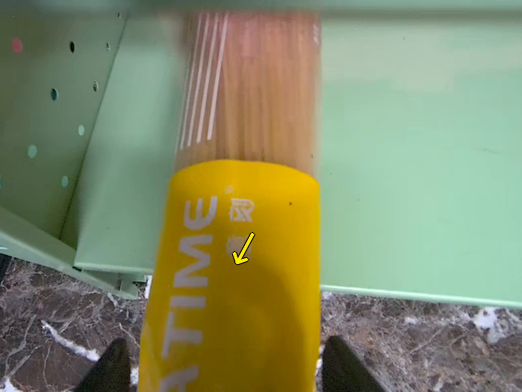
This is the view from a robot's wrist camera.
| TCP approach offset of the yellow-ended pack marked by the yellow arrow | 0.016m |
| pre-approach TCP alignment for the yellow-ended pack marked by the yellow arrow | right by 0.005m / up by 0.018m |
